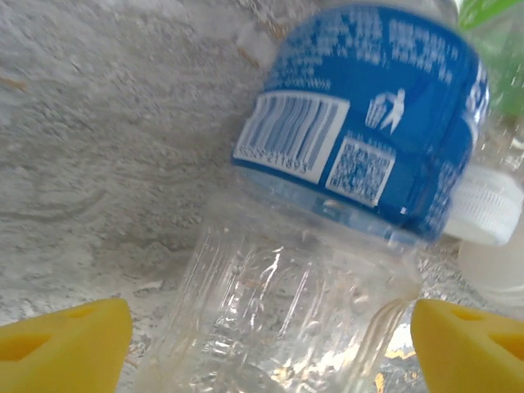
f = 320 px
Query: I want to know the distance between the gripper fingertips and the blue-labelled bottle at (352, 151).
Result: 54mm
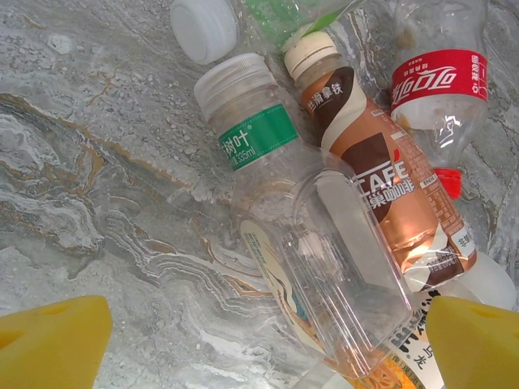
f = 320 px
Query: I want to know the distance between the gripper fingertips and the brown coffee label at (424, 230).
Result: 117mm
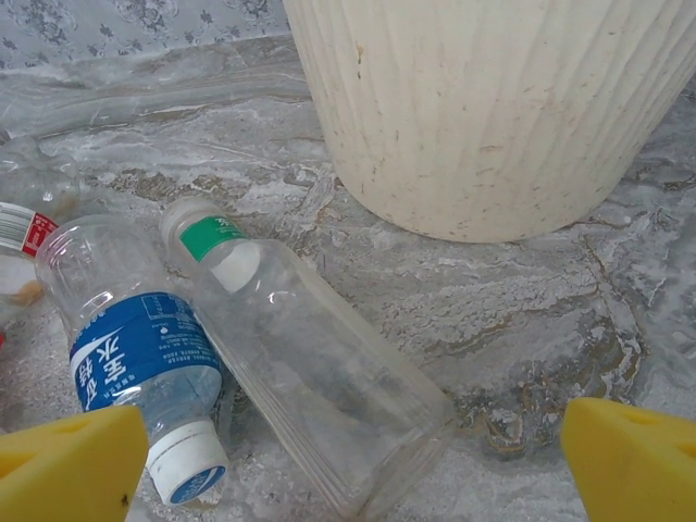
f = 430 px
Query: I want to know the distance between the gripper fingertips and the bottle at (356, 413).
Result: 76mm
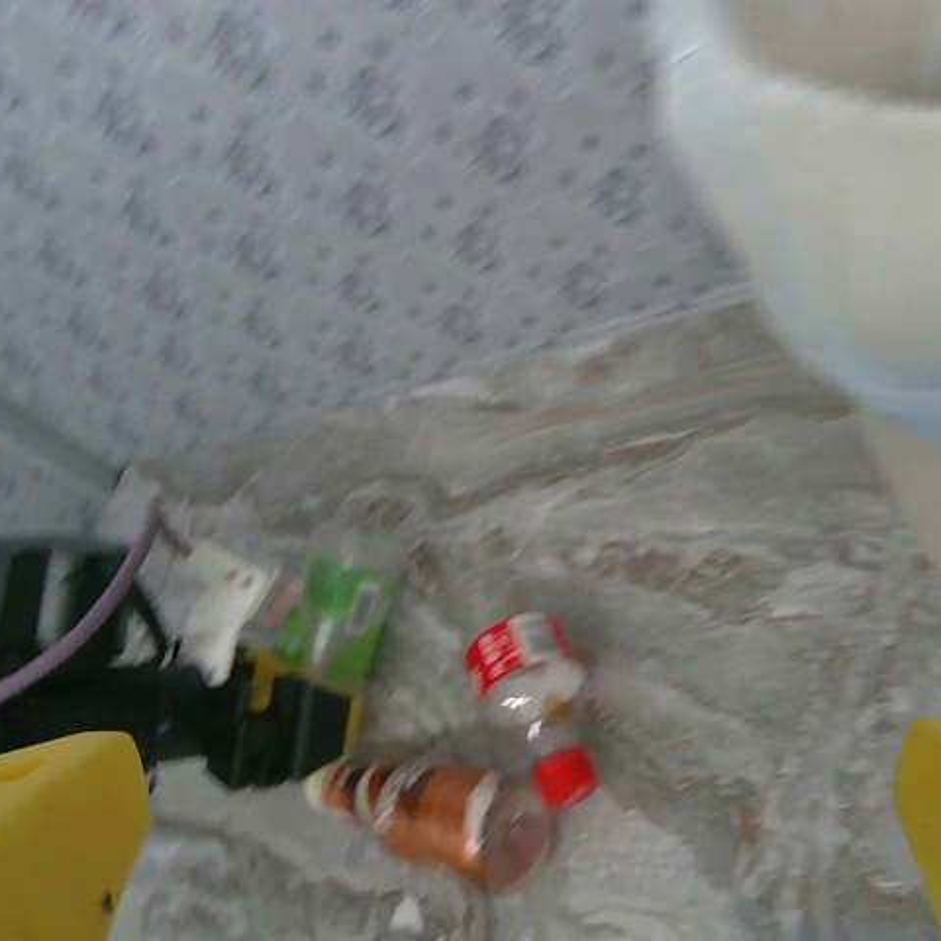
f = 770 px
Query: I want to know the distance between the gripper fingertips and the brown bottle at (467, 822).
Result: 313mm
